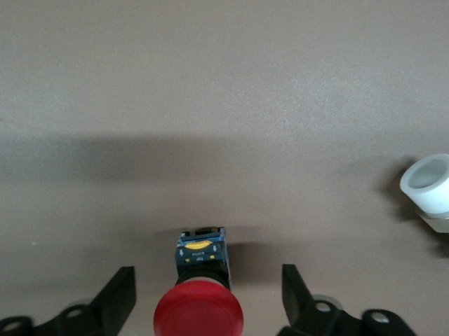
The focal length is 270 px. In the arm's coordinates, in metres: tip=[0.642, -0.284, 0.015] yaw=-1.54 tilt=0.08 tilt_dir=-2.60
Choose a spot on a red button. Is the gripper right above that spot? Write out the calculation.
Red button: at (199, 316)
Going straight down, the gripper lands at: (209, 273)
Error right in the image ~ -0.003 m
Error up in the image ~ 0.008 m (as if seen from straight overhead; perspective puts the point's pixel below the landing spot)
Image right, in the arm's axes = (cos(yaw), sin(yaw)) = (cos(-1.54), sin(-1.54)) = (0.031, -1.000)
Image up, in the arm's axes = (-sin(yaw), cos(yaw)) = (1.000, 0.031)
Move = error right * image right + error up * image up = -0.003 * (0.031, -1.000) + 0.008 * (1.000, 0.031) = (0.008, 0.003) m
Goal = tip + move = (0.642, -0.284) + (0.008, 0.003) = (0.650, -0.281) m
Distance to move = sqrt(0.008**2 + 0.003**2) = 0.009 m
Lined up (within 0.02 m)? 0.009 < 0.02, so yes
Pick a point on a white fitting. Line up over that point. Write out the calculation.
White fitting: at (427, 185)
Going straight down, the gripper lands at: (209, 273)
Error right in the image ~ 0.132 m
Error up in the image ~ 0.050 m
Image right, in the arm's axes = (cos(yaw), sin(yaw)) = (cos(-1.54), sin(-1.54)) = (0.031, -1.000)
Image up, in the arm's axes = (-sin(yaw), cos(yaw)) = (1.000, 0.031)
Move = error right * image right + error up * image up = 0.132 * (0.031, -1.000) + 0.050 * (1.000, 0.031) = (0.054, -0.130) m
Goal = tip + move = (0.642, -0.284) + (0.054, -0.130) = (0.696, -0.414) m
Distance to move = sqrt(0.054**2 + (-0.130)**2) = 0.141 m
Lined up before the move (within 0.02 m)? 0.141 >= 0.02, so no
